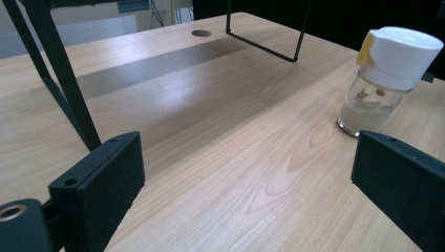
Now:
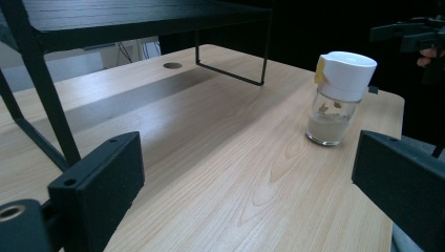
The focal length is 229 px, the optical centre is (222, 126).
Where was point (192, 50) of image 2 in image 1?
[224, 18]
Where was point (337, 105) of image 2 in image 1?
[379, 92]
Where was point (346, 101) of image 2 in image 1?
[393, 89]
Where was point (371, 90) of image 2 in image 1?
[424, 78]
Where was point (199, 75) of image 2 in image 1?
[228, 45]
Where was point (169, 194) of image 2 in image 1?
[179, 171]
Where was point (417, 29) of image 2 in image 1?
out of view
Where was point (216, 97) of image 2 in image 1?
[243, 71]
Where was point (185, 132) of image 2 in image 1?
[204, 106]
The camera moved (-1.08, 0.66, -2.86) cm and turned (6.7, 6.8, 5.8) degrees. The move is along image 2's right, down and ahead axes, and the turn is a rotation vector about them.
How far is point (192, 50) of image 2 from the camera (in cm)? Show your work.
In image 1: (224, 18)
Lens distortion: small
Without the rotation = (224, 18) rotated by (-6.7, -6.8, -5.8) degrees = (188, 50)
Parallax in x = 188 - 192 = -4 px, too small to triangulate
Depth by eye ≈ 94.3 cm
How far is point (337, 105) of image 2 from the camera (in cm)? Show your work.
In image 1: (379, 92)
Lens distortion: small
Without the rotation = (379, 92) rotated by (-6.7, -6.8, -5.8) degrees = (338, 107)
Parallax in y = 107 - 105 = 2 px, too small to triangulate
Depth by eye ≈ 38.6 cm
